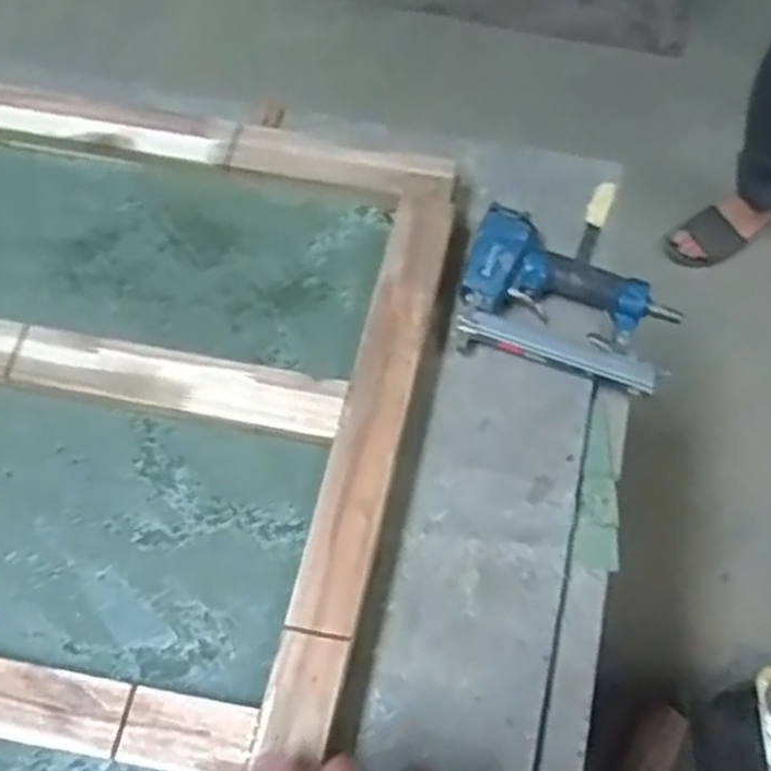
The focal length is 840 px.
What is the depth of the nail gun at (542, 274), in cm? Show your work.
Edge pixels: (469, 247), (680, 322)
True size ≈ 20.7 cm
Size in the image = √((680 − 469)² + (322 − 247)²) = 224 px
Distance = focal length × true size / size in the image = 840 × 20.7 / 224 = 77.6 cm
